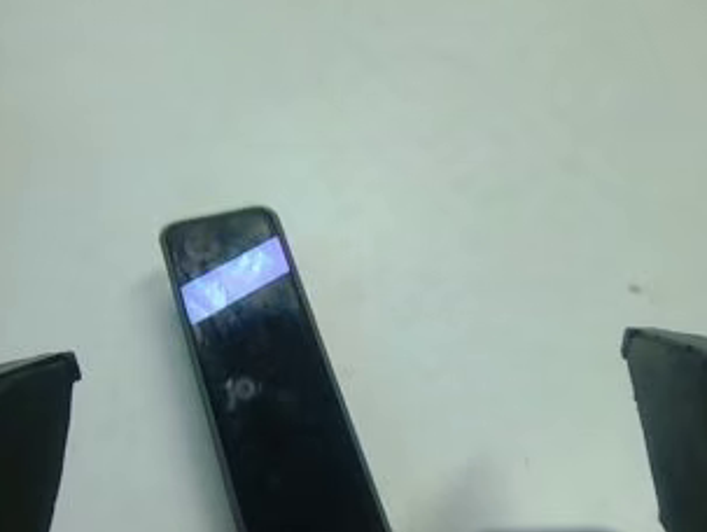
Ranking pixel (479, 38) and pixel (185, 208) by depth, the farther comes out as pixel (479, 38).
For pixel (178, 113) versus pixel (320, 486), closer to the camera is pixel (320, 486).
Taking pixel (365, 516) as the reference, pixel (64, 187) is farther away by 59 millimeters.
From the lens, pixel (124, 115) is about 208 millimeters away.
